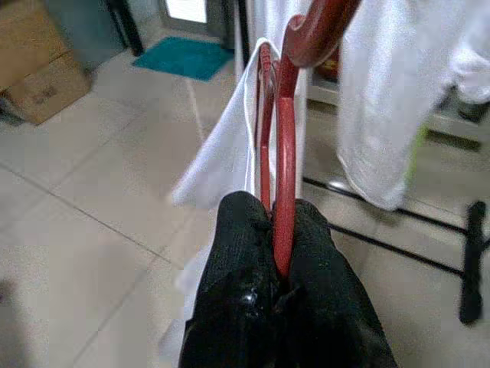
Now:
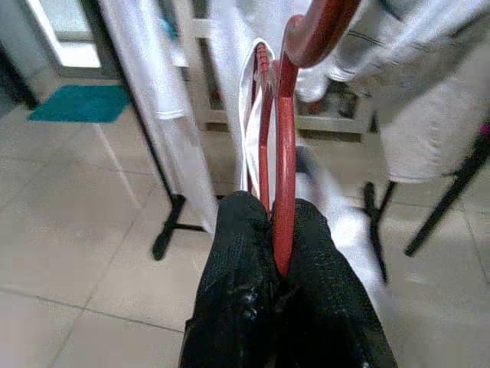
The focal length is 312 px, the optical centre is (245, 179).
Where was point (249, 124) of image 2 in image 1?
moved
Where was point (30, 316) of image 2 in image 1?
[112, 249]
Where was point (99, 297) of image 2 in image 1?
[171, 248]
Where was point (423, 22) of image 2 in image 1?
out of view
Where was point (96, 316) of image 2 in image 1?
[167, 266]
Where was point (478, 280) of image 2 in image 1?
out of view
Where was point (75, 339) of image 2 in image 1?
[146, 281]
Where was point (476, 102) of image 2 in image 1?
out of view
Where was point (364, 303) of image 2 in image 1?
on the gripper
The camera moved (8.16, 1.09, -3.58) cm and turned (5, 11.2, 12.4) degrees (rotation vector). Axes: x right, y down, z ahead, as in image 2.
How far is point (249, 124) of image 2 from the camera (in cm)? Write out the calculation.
In image 1: it moved, so can't triangulate
Estimated depth ≈ 15.3 cm
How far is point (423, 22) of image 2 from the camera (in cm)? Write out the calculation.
In image 1: out of view, so can't triangulate
Estimated depth ≈ 42.0 cm
